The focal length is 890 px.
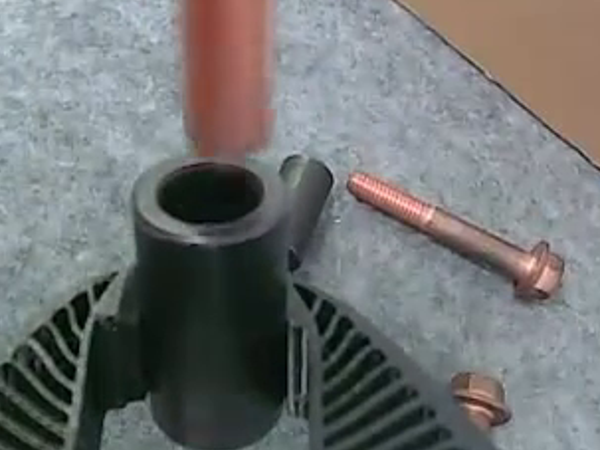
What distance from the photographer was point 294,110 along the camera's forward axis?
1.035ft

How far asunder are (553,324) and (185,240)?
0.222 meters

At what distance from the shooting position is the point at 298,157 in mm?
289

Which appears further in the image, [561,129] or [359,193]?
[561,129]

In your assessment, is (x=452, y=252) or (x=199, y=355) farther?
(x=452, y=252)

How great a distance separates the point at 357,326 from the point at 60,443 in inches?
1.56

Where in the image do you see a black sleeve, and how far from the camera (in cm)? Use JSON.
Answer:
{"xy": [208, 300], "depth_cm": 11.1}

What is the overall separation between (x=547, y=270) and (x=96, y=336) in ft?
0.682

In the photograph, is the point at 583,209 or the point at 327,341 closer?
the point at 327,341

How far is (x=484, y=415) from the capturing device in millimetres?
267

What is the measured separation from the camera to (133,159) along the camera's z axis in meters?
0.286

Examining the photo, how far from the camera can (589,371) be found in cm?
29.8

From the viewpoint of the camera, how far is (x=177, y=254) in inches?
4.23

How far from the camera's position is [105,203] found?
276 mm

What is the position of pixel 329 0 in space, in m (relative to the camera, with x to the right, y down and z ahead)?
(0.012, -0.088, 0.347)

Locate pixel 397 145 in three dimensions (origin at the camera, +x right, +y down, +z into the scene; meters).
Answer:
(0.035, -0.029, 0.321)

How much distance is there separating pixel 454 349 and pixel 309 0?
0.146 metres

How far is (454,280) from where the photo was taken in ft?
0.984
